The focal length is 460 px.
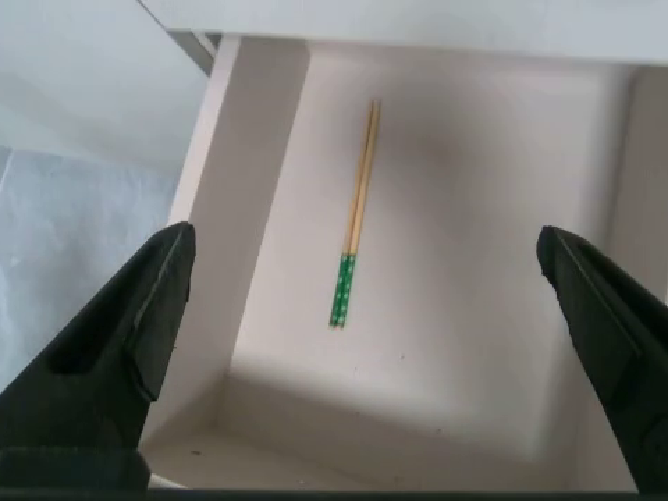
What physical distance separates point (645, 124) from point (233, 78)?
0.326 metres

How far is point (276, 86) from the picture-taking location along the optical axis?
1.408 ft

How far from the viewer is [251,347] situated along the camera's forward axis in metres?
0.458

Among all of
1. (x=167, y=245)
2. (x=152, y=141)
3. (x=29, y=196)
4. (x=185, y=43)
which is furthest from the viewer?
(x=29, y=196)

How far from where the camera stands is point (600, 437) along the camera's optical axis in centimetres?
32.6

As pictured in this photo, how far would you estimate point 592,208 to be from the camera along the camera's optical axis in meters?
0.399

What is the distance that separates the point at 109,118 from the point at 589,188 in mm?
558

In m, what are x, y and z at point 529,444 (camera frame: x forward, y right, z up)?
(0.387, 0.167, -0.166)

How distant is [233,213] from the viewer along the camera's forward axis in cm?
40.4

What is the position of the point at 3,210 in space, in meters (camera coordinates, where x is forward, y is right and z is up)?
(1.033, -0.752, 0.091)

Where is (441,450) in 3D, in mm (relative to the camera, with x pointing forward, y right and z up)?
(403, 96, -177)

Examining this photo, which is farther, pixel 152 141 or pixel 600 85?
pixel 152 141

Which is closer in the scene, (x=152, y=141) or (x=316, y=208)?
(x=316, y=208)

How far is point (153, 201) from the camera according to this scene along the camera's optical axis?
0.928 metres

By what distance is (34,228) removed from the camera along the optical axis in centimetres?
100.3

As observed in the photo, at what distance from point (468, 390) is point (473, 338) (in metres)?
0.046

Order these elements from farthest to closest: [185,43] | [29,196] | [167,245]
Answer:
[29,196]
[185,43]
[167,245]

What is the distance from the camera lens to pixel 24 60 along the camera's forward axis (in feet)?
1.500

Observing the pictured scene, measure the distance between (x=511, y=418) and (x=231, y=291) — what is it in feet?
0.903

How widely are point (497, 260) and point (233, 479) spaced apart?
29.0 cm

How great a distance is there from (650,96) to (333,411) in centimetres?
37.7

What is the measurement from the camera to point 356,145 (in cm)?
46.1

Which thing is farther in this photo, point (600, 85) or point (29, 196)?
point (29, 196)
